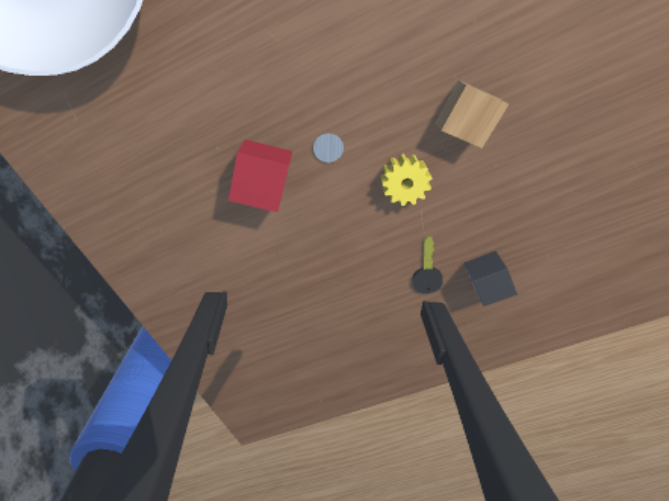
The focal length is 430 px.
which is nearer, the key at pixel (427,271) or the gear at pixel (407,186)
The gear.
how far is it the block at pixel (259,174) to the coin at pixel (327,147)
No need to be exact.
0.06 meters.
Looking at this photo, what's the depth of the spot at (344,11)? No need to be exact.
0.28 meters.
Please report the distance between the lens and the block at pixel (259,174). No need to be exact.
0.30 meters.
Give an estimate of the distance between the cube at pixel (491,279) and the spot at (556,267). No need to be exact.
0.07 meters.
